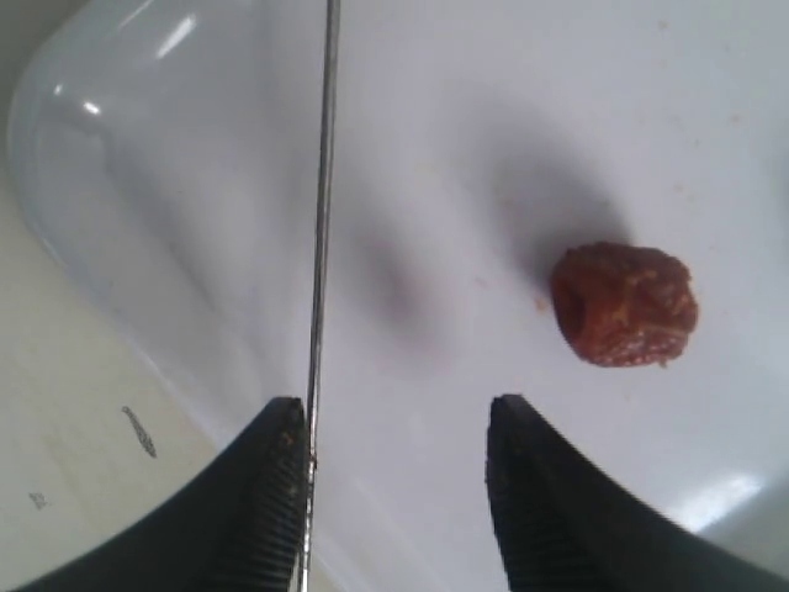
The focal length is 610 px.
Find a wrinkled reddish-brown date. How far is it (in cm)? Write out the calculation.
Location: (625, 307)
Opposite edges: (624, 246), (624, 365)
Span in pixels = 365 - 246 = 119 px
True span ~ 2.3 cm
Depth = focal length * true span / span in pixels = 610 * 2.3 / 119 = 11.8 cm
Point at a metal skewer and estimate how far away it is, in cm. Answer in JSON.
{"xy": [318, 249], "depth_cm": 13.4}
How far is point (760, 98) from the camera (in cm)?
12.9
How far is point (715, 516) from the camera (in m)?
0.15
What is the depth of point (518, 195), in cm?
13.2
